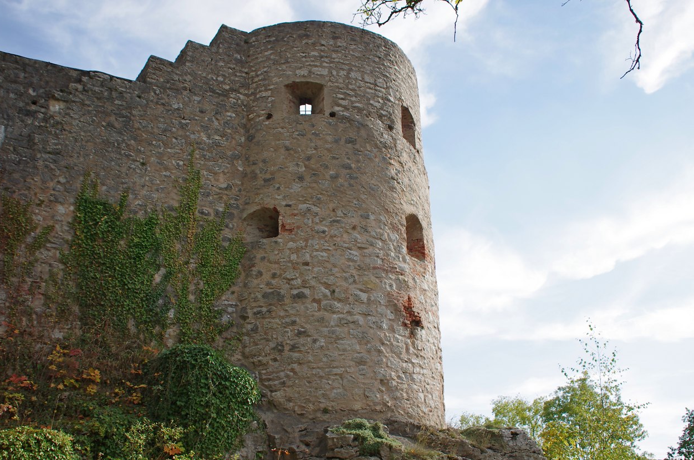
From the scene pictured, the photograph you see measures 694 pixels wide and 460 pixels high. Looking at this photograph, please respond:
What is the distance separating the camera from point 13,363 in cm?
811

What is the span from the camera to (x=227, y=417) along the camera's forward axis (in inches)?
322

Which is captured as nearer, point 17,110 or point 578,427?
point 17,110

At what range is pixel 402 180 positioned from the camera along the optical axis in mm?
11504

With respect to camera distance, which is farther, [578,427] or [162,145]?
[578,427]

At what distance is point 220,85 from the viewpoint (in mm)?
11746

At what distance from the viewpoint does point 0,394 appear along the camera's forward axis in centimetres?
739

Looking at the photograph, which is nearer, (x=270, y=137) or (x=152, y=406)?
(x=152, y=406)

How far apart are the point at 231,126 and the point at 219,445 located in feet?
18.4

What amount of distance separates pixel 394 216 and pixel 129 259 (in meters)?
4.19

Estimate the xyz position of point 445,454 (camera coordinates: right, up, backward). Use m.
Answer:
(1.29, -2.93, -8.79)

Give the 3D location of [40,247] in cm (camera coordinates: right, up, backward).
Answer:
(-420, -23, -910)

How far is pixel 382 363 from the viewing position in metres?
9.63

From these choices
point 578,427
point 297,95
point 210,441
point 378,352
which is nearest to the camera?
point 210,441

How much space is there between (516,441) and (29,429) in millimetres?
6330

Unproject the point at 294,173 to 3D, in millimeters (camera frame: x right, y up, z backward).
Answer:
(-862, 920, -10849)

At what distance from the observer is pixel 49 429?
6.57 m

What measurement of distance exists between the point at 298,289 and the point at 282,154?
7.98 feet

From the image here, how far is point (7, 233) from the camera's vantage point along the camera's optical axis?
8.98 m

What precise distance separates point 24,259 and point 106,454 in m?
3.22

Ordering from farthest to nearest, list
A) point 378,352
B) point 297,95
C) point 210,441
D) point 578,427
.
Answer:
point 578,427
point 297,95
point 378,352
point 210,441

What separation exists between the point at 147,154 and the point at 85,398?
418cm

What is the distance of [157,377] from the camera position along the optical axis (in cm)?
828
